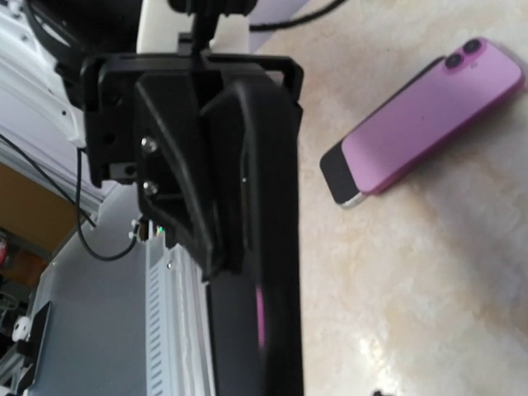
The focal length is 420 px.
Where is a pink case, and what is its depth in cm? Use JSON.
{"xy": [446, 98], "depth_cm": 28.8}
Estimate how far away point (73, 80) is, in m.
0.277
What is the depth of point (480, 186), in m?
0.257
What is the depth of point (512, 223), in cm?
22.8
